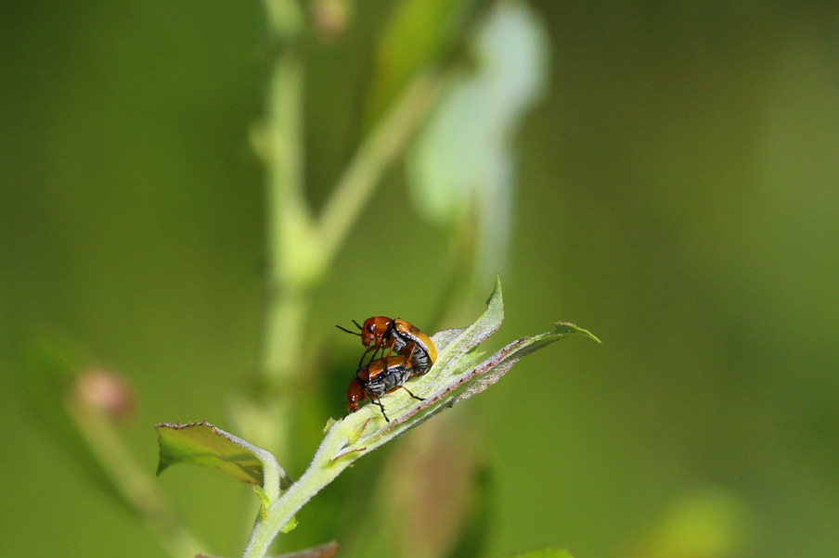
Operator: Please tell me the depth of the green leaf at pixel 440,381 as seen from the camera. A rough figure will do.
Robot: It's roughly 4 inches from the lens.
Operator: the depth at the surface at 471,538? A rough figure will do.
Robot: Roughly 6 inches from the viewpoint.
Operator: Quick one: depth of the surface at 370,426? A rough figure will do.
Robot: The camera is 4 inches from the surface at 370,426.
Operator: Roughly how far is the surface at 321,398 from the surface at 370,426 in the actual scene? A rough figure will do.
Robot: Estimated: 2 inches.
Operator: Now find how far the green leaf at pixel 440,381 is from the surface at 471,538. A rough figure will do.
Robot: approx 2 inches
